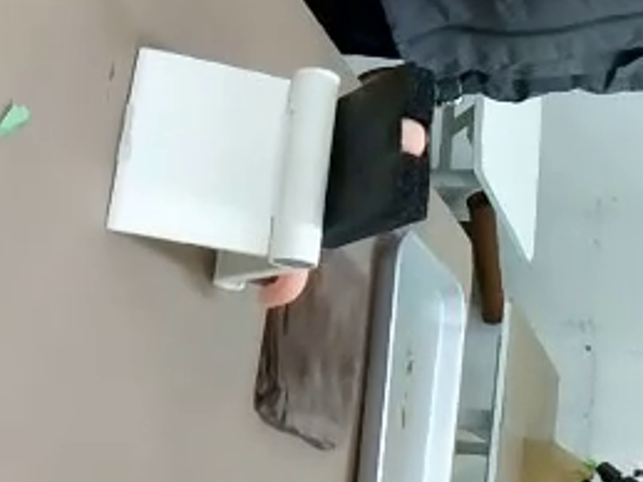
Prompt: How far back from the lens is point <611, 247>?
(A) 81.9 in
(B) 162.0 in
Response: B

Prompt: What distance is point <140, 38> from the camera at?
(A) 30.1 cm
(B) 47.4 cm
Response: B

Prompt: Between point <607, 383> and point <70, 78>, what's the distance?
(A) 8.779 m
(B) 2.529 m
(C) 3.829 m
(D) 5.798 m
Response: C

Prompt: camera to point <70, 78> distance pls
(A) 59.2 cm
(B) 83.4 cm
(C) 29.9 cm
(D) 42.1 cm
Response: D

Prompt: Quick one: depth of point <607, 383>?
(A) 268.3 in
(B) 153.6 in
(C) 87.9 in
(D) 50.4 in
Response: B

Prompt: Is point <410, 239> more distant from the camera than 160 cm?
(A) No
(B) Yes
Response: A

